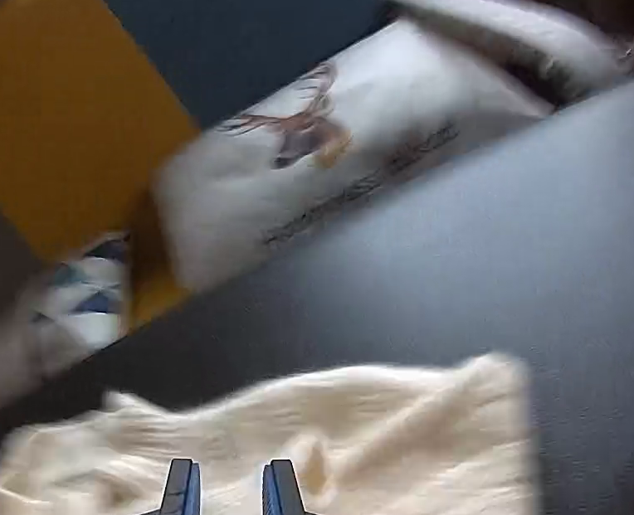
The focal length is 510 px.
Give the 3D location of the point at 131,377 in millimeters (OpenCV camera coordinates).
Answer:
(-127, 82, 332)

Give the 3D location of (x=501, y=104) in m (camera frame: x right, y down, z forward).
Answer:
(0.224, -0.186, 0.569)

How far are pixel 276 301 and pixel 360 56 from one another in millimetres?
481

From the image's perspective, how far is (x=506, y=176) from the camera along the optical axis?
30.7 centimetres

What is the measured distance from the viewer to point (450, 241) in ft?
0.950

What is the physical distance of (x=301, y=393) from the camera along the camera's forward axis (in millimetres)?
224

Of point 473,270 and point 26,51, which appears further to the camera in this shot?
point 26,51

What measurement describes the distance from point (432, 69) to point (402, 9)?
18.5 centimetres

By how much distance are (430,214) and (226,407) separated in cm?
16.9

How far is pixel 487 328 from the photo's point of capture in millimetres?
236

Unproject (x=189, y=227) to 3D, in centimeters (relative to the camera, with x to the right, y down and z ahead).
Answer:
(-16.4, -4.1, 65.8)

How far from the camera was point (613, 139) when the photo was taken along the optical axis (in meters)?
0.287

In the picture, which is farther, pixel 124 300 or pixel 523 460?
pixel 124 300

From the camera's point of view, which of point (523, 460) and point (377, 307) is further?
point (377, 307)

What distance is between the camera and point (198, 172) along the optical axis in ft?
2.285

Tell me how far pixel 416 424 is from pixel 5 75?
861mm

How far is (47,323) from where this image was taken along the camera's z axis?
61.1 centimetres

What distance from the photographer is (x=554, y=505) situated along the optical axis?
0.525 ft

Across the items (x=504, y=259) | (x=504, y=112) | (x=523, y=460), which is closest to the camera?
(x=523, y=460)

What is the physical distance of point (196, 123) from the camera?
2.656 ft

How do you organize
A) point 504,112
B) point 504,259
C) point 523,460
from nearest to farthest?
point 523,460 → point 504,259 → point 504,112

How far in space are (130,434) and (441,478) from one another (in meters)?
0.165

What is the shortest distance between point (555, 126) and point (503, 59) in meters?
0.249
